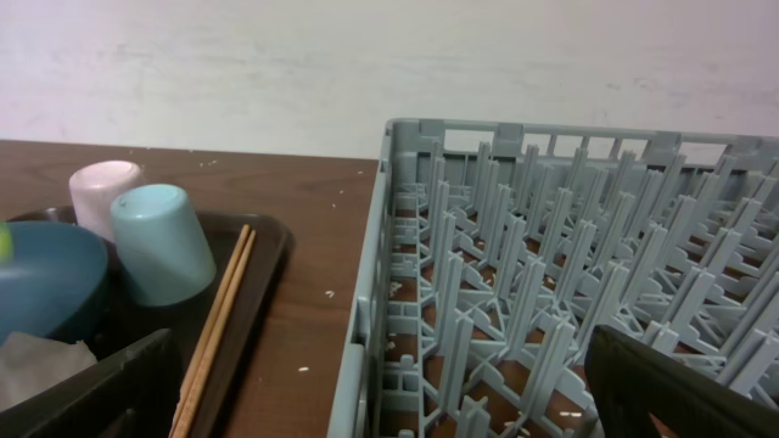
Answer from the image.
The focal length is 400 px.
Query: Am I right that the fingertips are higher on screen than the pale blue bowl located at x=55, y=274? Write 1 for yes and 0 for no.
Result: 0
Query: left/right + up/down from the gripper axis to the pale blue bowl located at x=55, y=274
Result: left 0.286 m, then down 0.113 m
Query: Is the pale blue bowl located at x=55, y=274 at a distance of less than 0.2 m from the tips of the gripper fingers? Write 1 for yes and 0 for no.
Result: 0
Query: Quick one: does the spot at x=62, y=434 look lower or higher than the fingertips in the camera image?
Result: lower
